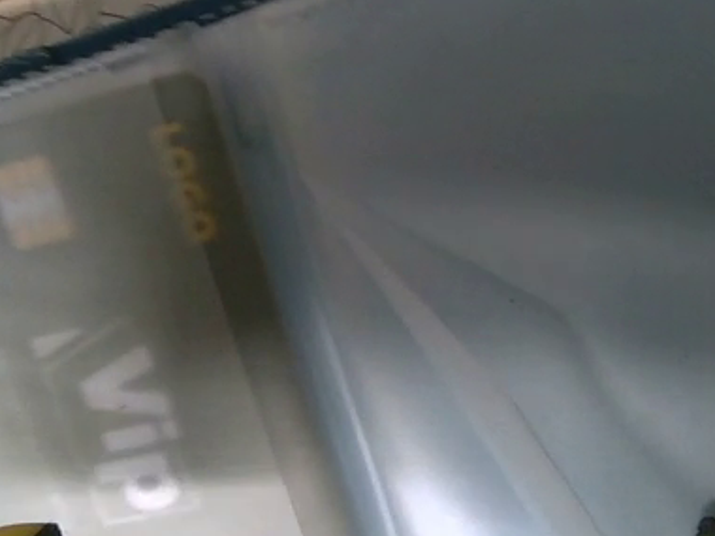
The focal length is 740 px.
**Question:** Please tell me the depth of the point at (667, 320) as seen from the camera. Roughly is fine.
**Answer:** It's about 9 centimeters away.

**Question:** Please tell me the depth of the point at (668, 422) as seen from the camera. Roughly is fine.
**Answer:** It's about 9 centimeters away.

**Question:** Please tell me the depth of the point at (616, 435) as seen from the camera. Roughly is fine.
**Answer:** It's about 9 centimeters away.

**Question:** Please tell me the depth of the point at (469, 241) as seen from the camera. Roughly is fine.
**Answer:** It's about 9 centimeters away.

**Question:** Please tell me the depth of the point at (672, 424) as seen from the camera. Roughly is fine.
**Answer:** It's about 9 centimeters away.

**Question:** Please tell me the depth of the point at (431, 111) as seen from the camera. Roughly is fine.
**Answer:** It's about 9 centimeters away.

